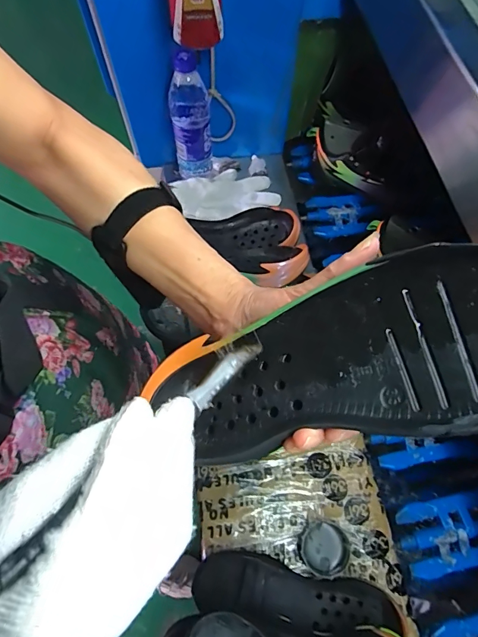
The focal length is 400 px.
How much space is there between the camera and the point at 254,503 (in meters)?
0.530

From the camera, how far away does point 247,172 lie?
76.7 cm

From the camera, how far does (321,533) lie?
0.513 meters

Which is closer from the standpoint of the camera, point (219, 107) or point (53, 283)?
point (53, 283)

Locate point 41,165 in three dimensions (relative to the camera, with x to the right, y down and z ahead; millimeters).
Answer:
(-157, -123, 328)

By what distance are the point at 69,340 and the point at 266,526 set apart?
34.4 centimetres

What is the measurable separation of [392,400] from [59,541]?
0.168 m

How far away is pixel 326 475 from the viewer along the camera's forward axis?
1.782 feet

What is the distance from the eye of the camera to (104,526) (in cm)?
17.9

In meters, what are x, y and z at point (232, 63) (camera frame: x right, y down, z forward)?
(-0.009, -0.400, 0.623)

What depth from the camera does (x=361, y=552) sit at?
50.5 centimetres

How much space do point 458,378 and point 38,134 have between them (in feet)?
1.076

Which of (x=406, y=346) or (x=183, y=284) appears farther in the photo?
(x=183, y=284)

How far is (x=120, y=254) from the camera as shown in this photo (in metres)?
0.330

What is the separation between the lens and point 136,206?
1.032 feet

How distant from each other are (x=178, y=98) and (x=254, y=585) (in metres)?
0.687

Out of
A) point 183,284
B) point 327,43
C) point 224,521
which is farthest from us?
point 327,43

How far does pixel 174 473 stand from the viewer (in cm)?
20.6

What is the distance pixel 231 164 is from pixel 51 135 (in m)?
0.495

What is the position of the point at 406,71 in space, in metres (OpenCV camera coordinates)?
(0.173, -0.254, 0.399)

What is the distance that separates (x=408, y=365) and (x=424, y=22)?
340 millimetres

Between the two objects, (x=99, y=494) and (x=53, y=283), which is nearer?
(x=99, y=494)

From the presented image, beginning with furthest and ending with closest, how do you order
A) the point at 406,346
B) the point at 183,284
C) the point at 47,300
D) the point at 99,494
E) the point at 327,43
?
the point at 327,43
the point at 47,300
the point at 183,284
the point at 406,346
the point at 99,494
